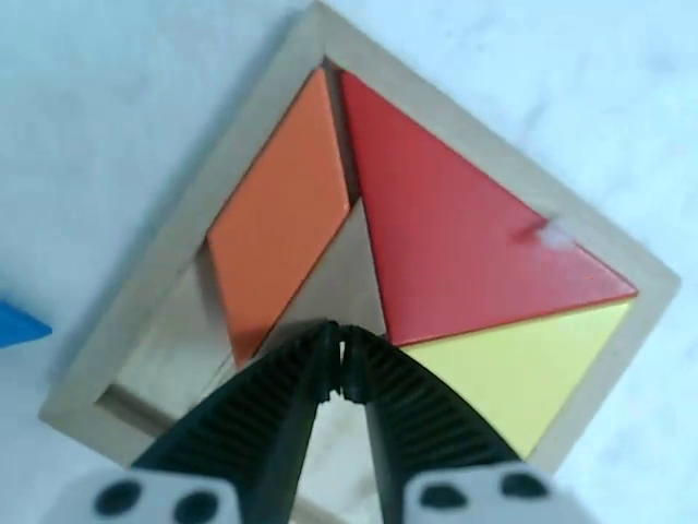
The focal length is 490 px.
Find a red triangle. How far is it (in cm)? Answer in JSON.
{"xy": [458, 241], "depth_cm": 11.9}
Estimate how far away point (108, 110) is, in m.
0.112
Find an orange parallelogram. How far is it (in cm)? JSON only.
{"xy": [285, 218], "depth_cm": 11.4}
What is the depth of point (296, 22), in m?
0.114
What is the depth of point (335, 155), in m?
0.113
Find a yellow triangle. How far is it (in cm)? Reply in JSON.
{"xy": [524, 366], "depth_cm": 12.6}
